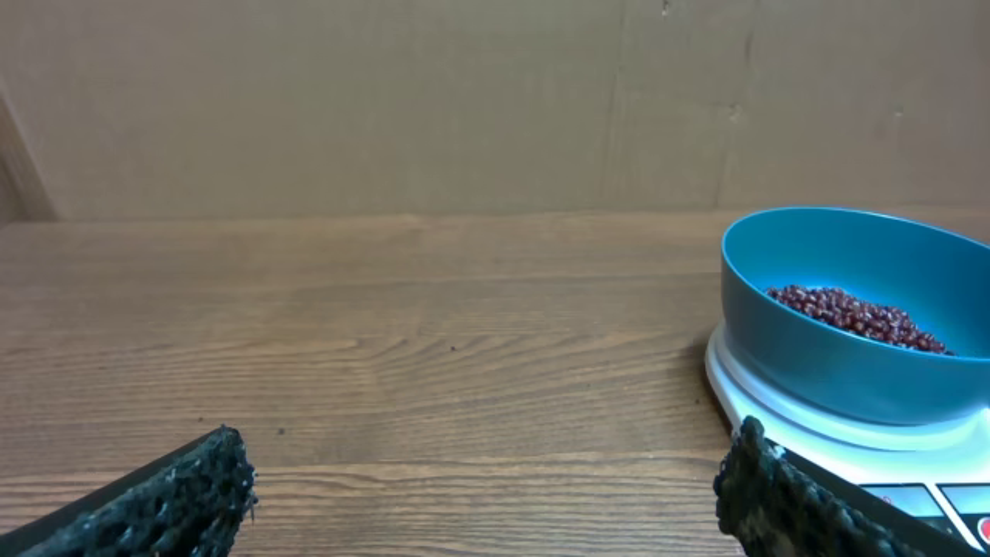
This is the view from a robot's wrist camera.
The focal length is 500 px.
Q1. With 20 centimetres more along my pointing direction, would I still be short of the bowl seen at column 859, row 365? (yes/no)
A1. No.

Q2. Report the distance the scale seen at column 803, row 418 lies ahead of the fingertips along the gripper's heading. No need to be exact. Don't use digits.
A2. Fifteen centimetres.

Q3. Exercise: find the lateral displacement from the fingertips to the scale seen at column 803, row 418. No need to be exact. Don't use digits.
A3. Seventeen centimetres right.

